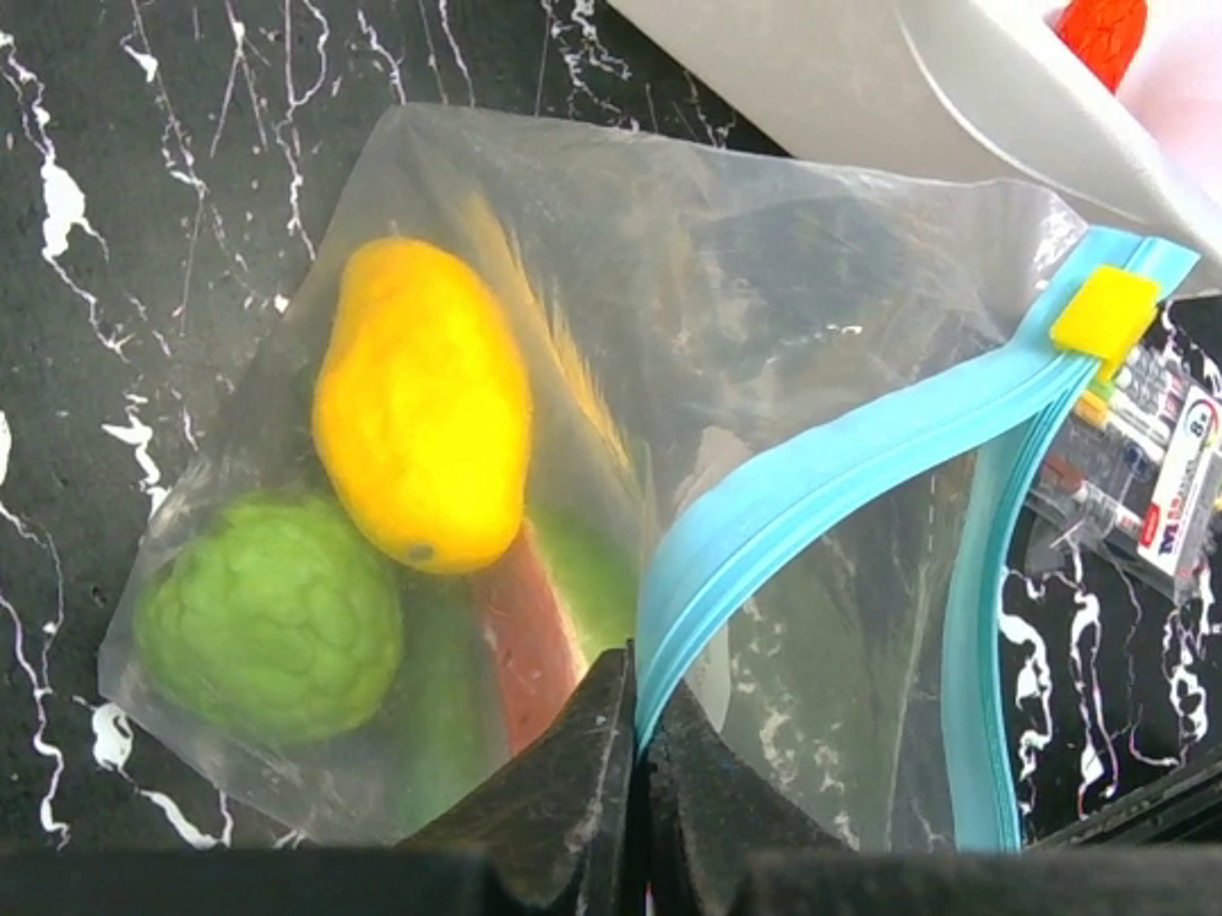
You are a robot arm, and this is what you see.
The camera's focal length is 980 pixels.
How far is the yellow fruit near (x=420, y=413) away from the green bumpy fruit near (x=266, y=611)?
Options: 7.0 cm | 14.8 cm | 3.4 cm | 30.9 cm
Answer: 7.0 cm
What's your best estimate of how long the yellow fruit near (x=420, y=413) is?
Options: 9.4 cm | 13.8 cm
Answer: 9.4 cm
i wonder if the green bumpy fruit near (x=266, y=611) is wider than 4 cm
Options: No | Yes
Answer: Yes
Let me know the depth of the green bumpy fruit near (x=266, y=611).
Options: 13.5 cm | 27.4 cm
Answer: 27.4 cm
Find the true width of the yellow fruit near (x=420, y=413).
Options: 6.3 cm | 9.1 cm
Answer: 6.3 cm
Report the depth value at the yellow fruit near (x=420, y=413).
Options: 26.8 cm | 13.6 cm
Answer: 26.8 cm
